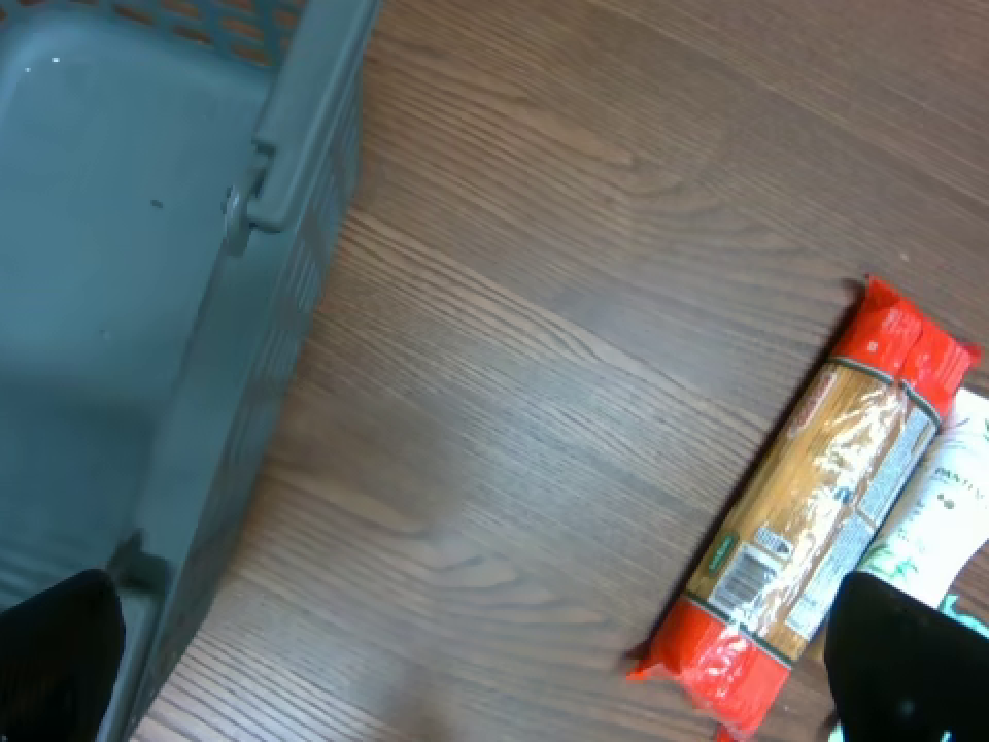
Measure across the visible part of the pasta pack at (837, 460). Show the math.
Real span ≈ 28.0 cm
Opposite edges: (693, 700), (924, 317)
Span in pixels = sqrt((924 - 693)^2 + (700 - 317)^2) = 447 px
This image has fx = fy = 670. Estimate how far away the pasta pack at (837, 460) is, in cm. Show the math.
Distance = focal length * real span / span in pixels = 670 * 28.0 / 447 = 42.0 cm
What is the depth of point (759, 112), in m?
0.461
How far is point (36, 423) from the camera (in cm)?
39.6
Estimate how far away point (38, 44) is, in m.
0.404
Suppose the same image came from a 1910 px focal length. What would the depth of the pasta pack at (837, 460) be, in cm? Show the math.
Distance = focal length * real span / span in pixels = 1910 * 28.0 / 447 = 119.6 cm
